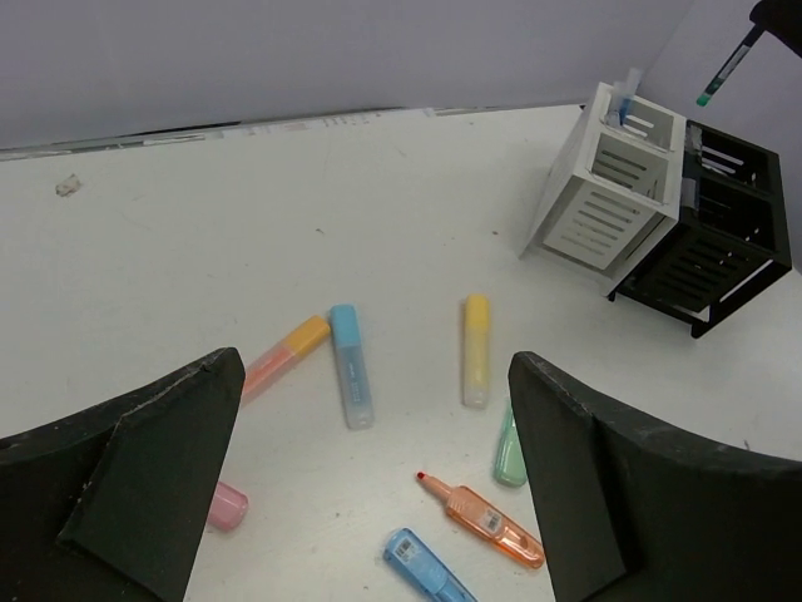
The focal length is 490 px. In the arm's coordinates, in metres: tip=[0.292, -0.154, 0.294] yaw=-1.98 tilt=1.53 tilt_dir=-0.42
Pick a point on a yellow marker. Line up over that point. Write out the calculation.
Yellow marker: at (478, 306)
Spot straight below the gripper: (314, 544)
Error right in the image ≈ 0.140 m
Error up in the image ≈ 0.222 m
Image right, in the arm's axes = (cos(yaw), sin(yaw)) = (cos(-1.98), sin(-1.98)) = (-0.398, -0.917)
Image up, in the arm's axes = (-sin(yaw), cos(yaw)) = (0.917, -0.398)
Move = error right × image right + error up × image up = 0.140 × (-0.398, -0.917) + 0.222 × (0.917, -0.398) = (0.148, -0.217) m
Target = tip + move = (0.292, -0.154) + (0.148, -0.217) = (0.440, -0.371) m
Length of the move = √(0.148² + (-0.217)²) = 0.263 m
Lined up before the move (within 0.02 m)? 0.263 ≥ 0.02, so no
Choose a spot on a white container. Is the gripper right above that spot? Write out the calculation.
White container: at (608, 206)
Spot straight below the gripper: (314, 544)
Error right in the image ≈ 0.248 m
Error up in the image ≈ 0.288 m
Image right, in the arm's axes = (cos(yaw), sin(yaw)) = (cos(-1.98), sin(-1.98)) = (-0.398, -0.917)
Image up, in the arm's axes = (-sin(yaw), cos(yaw)) = (0.917, -0.398)
Move = error right × image right + error up × image up = 0.248 × (-0.398, -0.917) + 0.288 × (0.917, -0.398) = (0.165, -0.342) m
Target = tip + move = (0.292, -0.154) + (0.165, -0.342) = (0.457, -0.496) m
Length of the move = √(0.165² + (-0.342)²) = 0.380 m
Lined up (within 0.02 m)? 0.380 ≥ 0.02, so no
